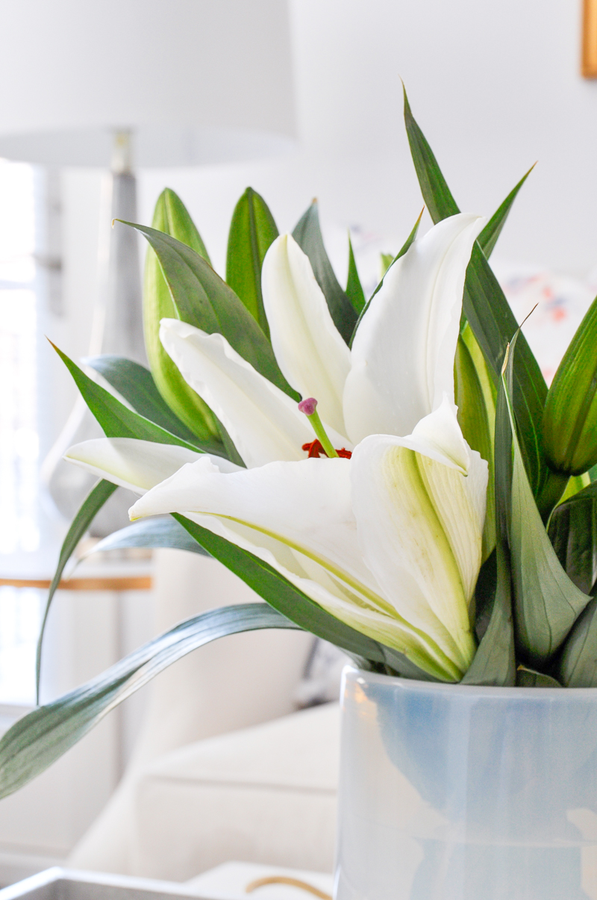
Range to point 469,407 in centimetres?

62.1

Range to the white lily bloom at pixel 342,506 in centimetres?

54.4

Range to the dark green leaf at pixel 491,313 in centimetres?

61.7

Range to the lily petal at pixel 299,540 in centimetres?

55.7

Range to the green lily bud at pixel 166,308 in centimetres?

66.1

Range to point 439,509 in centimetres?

55.2

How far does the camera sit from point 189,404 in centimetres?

66.4

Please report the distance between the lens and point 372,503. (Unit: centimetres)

54.0

